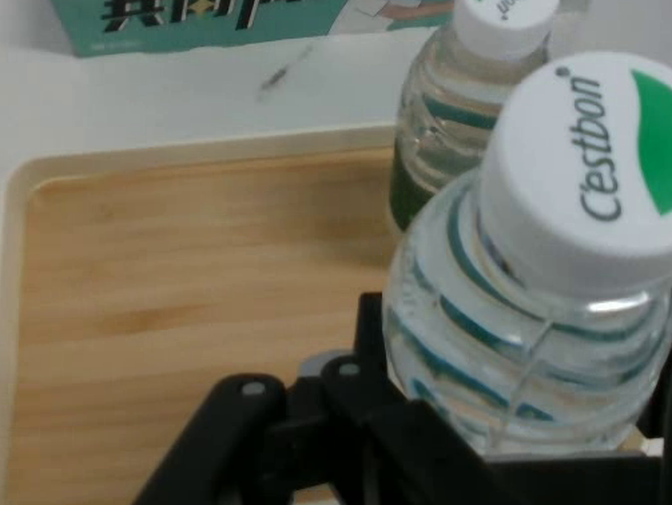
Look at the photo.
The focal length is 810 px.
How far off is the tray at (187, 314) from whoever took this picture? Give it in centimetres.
Approximately 40.3 cm
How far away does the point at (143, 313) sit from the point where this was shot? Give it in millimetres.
Approximately 403 mm
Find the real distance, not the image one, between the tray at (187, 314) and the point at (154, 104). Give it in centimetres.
Approximately 12.7 cm
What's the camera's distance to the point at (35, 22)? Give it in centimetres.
Approximately 47.4 cm
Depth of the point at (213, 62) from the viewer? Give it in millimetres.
Approximately 463 mm
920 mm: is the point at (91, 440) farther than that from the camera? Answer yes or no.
No
